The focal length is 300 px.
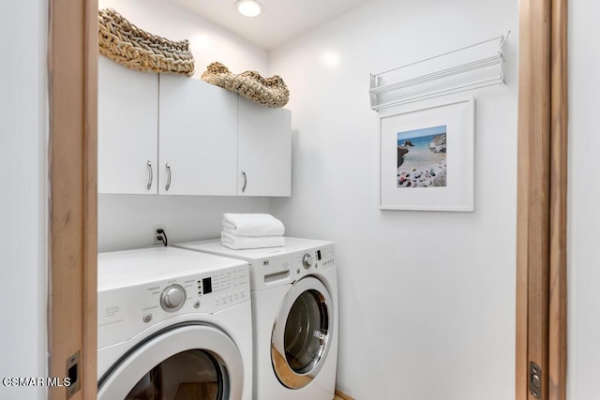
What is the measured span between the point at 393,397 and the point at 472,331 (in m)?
0.65

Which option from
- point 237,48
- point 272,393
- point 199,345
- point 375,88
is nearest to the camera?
point 199,345

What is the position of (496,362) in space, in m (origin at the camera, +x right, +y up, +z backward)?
(0.92, -0.77, -1.40)

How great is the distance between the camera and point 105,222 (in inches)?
63.6

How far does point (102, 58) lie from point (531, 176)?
1.61 meters

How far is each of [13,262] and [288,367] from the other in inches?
55.8

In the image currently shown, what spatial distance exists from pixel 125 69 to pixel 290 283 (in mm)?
1302

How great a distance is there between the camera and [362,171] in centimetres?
189

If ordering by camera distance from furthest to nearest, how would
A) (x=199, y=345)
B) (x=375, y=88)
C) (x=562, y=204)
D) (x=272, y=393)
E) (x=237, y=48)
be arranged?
(x=237, y=48)
(x=375, y=88)
(x=272, y=393)
(x=199, y=345)
(x=562, y=204)

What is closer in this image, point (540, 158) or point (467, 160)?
point (540, 158)

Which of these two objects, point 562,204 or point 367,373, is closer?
point 562,204

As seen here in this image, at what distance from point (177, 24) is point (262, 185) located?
3.73ft

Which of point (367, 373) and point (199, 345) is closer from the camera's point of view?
point (199, 345)

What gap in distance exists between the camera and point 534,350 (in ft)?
1.83

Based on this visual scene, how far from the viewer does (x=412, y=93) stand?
5.45 ft

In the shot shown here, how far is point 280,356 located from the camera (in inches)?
58.2

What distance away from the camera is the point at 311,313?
1.83m

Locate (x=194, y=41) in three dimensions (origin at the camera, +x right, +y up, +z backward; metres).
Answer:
(-0.69, 1.04, -1.96)

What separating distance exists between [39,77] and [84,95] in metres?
0.09

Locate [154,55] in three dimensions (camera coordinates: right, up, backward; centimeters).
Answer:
(-68, 68, -140)

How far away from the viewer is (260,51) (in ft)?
7.88

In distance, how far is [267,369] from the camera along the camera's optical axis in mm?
1402

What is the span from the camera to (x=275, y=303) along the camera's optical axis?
57.1 inches
